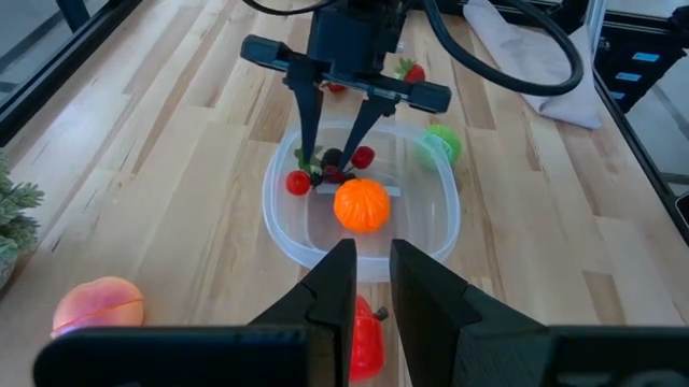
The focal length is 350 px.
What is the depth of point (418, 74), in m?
0.465
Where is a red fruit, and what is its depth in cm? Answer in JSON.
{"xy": [366, 333], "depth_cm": 25.0}
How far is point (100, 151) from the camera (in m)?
0.359
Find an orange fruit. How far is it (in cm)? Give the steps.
Pixel: (361, 204)
Opposite edges: (334, 206), (390, 206)
Size in pixels = 390 - 334 = 56 px
Real size ~ 5.1 cm
Depth = focal length * real size / size in pixels = 350 * 5.1 / 56 = 31.9 cm
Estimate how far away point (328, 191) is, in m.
0.355
